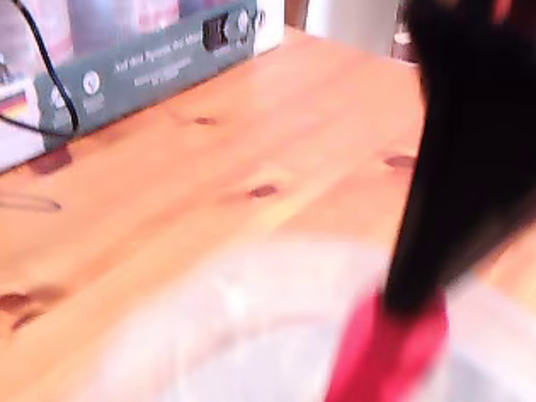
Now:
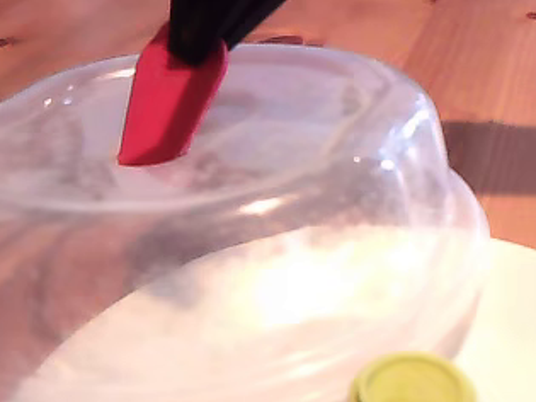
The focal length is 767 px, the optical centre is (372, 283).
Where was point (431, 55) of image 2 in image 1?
hidden
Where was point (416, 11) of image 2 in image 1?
hidden
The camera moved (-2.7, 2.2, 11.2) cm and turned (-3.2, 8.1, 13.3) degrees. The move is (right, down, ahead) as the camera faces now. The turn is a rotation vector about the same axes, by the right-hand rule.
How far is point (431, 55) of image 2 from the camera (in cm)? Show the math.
Match in image 1: hidden, so can't triangulate
Estimated depth ≈ 42.5 cm
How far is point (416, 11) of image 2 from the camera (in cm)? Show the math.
Match in image 1: hidden, so can't triangulate
Estimated depth ≈ 47.3 cm
